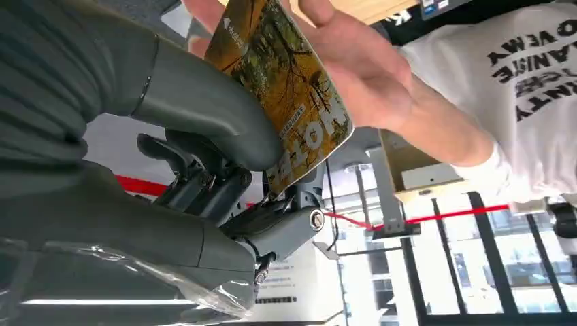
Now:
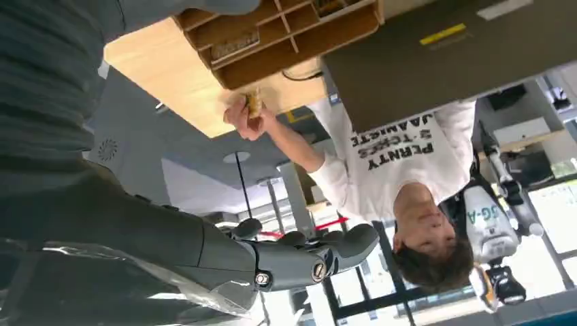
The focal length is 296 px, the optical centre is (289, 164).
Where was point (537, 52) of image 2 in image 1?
out of view
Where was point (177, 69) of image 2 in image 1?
out of view
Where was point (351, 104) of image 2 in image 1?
out of view
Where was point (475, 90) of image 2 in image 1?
out of view
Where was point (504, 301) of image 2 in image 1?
out of view
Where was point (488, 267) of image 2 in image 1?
out of view
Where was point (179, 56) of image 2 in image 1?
out of view
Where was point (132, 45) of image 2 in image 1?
out of view
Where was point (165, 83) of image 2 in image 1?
out of view
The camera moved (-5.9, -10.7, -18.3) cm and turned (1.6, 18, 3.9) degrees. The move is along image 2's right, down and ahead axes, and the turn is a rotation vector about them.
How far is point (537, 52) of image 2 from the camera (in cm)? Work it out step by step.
Match in image 1: out of view, so can't triangulate
Estimated depth ≈ 36.6 cm
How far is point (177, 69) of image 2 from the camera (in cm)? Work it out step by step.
Match in image 1: out of view, so can't triangulate
Estimated depth ≈ 50.4 cm
